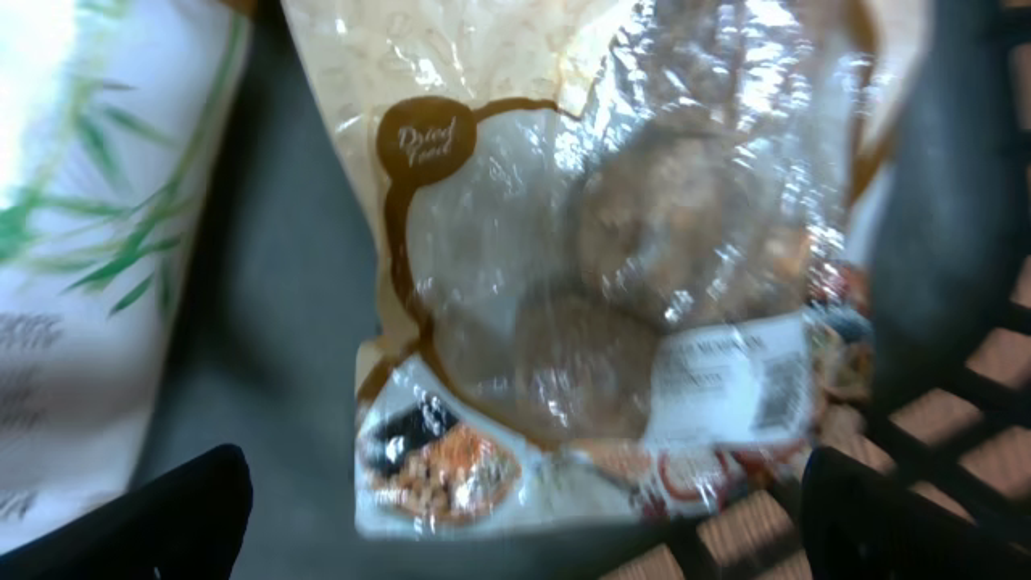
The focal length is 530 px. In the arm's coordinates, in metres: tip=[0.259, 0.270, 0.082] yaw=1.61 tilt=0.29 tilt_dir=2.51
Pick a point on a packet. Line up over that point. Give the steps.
Packet: pixel (116, 97)
Where the gripper would land: (475, 354)
Error right in the picture: about -0.067 m
Error up in the picture: about 0.066 m
Picture right, in the arm's axes = (cos(yaw), sin(yaw)) = (cos(1.61), sin(1.61)) = (-0.039, 0.999)
Picture up, in the arm's axes = (-sin(yaw), cos(yaw)) = (-0.999, -0.039)
Move = error right * picture right + error up * picture up = -0.067 * (-0.039, 0.999) + 0.066 * (-0.999, -0.039) = (-0.063, -0.070) m
Target = tip + move = (0.259, 0.270) + (-0.063, -0.070) = (0.196, 0.200) m
Length of the move = sqrt((-0.063)^2 + (-0.070)^2) = 0.094 m
Lined up before moving (within 0.02 m)? 0.094 >= 0.02, so no
